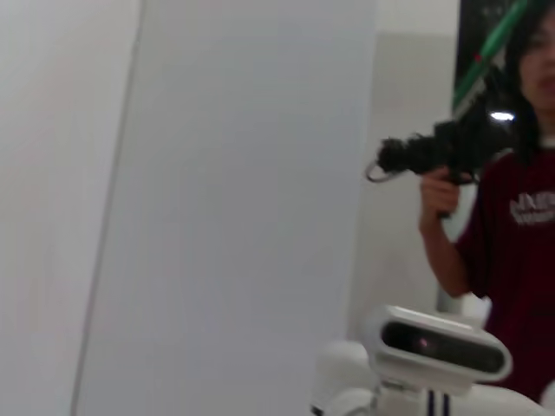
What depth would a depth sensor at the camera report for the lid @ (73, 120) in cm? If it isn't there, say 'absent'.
absent
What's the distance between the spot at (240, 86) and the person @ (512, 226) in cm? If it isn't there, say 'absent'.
Around 62.8 centimetres, point to point.
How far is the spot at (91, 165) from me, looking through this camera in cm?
About 73.7 centimetres from the camera.
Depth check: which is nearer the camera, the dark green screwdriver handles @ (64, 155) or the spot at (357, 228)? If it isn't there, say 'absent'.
absent
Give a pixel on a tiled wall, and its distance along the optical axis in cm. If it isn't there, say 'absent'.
absent
